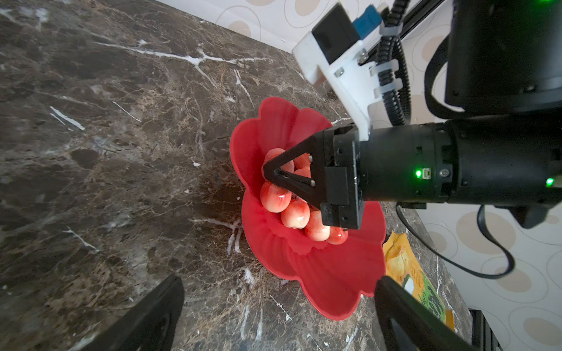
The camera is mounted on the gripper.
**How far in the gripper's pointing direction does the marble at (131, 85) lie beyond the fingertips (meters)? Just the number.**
0.161

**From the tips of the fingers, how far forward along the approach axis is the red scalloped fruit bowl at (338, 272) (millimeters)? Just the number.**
99

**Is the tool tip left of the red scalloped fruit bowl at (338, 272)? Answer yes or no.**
Yes

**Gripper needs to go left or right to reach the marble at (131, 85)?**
left

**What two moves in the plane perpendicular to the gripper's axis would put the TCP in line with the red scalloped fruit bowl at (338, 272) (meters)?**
right by 0.072 and down by 0.116

